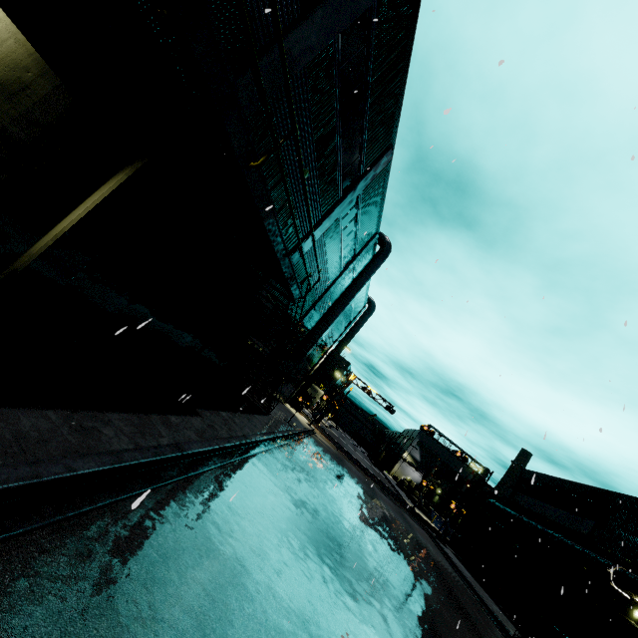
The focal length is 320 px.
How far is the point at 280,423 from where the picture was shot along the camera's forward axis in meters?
21.1

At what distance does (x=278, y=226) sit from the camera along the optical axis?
7.04 meters

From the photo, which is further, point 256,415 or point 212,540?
point 256,415

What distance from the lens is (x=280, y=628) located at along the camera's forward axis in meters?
4.86

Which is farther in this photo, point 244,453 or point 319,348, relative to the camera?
point 319,348

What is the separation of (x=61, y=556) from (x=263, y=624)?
9.97 feet

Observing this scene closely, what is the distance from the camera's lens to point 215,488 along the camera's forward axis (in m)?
7.19

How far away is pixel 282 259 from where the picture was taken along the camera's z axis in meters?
8.21

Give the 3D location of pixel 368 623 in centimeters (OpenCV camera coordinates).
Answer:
(109, 671, 703)

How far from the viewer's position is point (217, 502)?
672 cm

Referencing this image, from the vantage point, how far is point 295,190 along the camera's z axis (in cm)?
1223

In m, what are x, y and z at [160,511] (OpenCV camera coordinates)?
(-2.55, 3.11, 5.14)

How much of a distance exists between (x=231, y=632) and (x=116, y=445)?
320 centimetres

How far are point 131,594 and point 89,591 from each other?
0.49m

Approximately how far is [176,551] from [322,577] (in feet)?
13.9

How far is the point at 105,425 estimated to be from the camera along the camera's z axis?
219 inches

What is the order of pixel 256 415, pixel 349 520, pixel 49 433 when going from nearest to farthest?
1. pixel 49 433
2. pixel 349 520
3. pixel 256 415

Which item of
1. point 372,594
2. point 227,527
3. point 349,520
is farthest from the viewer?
point 349,520

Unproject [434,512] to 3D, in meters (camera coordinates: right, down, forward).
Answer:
(17.43, 29.35, 48.28)

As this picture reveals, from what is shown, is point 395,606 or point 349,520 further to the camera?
point 349,520

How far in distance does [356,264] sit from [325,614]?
2177cm

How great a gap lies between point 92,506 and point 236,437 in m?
6.81

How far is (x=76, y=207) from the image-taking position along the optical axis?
21.1 ft
